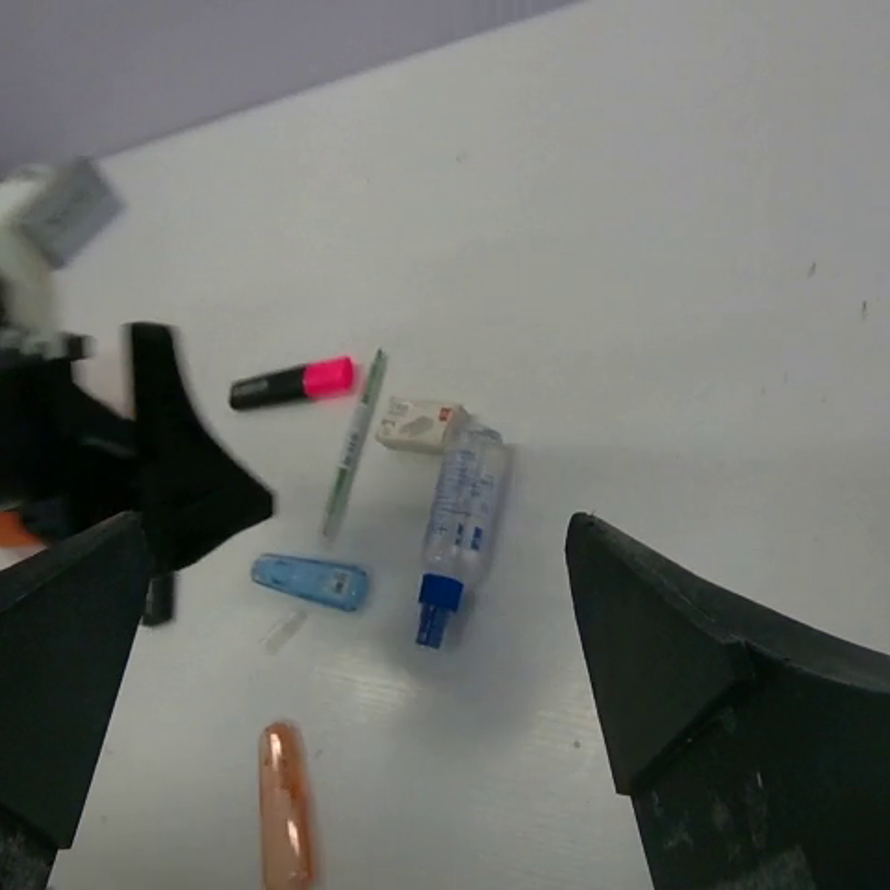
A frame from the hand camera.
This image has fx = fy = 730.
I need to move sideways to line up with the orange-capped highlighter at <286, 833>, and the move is 4.6 cm left.
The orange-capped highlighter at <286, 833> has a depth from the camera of 38.7 cm.
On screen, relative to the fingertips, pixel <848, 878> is lower.
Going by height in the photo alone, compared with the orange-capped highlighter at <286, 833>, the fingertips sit higher.
